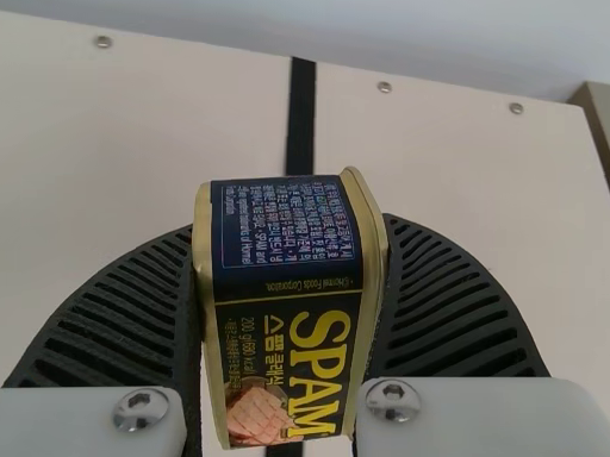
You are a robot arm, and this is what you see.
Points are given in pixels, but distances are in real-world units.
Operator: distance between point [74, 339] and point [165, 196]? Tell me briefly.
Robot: Just about 27.8 cm.
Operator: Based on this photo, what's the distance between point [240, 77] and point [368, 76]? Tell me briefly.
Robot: Best guess: 12.2 cm.
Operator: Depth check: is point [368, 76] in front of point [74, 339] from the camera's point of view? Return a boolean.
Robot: False
